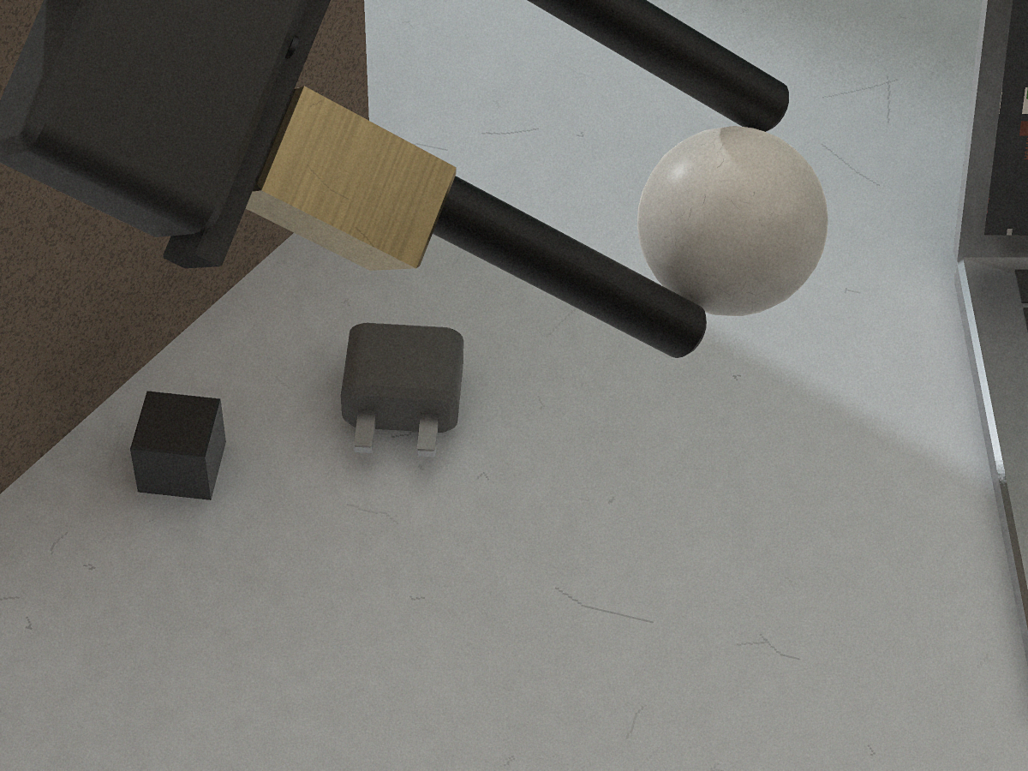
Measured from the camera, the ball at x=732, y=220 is 48.7 cm away.
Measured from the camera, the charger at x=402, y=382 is 78.7 cm away.
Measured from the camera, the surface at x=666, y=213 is 49.4 cm away.
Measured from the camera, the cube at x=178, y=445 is 76.4 cm away.
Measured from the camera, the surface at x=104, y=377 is 80.1 cm away.
